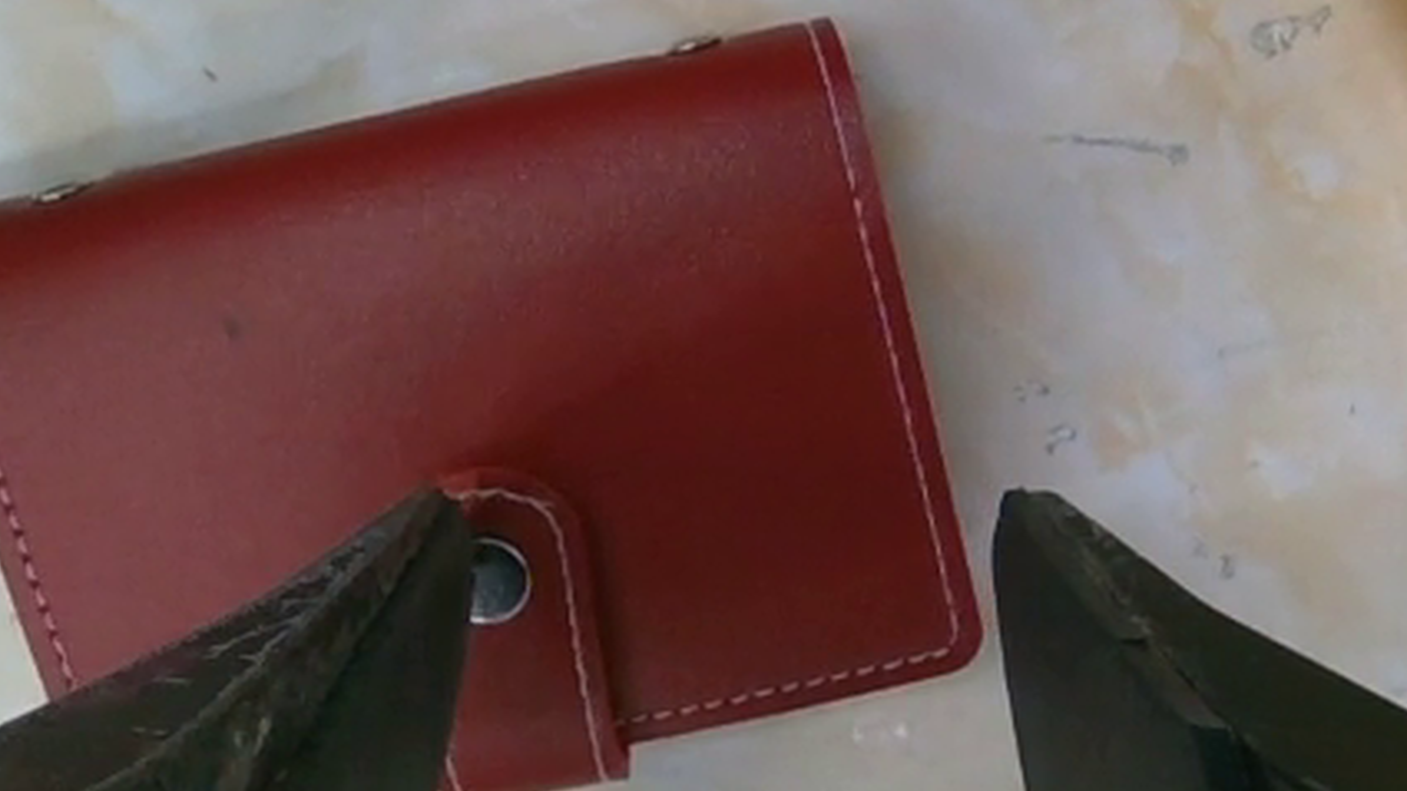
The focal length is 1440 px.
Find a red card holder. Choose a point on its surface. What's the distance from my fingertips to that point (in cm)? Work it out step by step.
Where the fingertips would meet: at (737, 515), depth ≈ 14.9 cm
Red card holder: at (524, 292), depth ≈ 15.5 cm
Forward = object depth - fingertip depth = 15.5 - 14.9 = 0.6 cm
Right of the fingertips ≈ -2.3 cm
Down from the fingertips ≈ -2.3 cm
Distance = √(forward² + right² + down²) = √(0.6² + (-2.3)² + (-2.3)²) = 3.3 cm
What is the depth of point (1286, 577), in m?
0.184
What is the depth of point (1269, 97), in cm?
17.7
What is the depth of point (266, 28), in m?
0.169
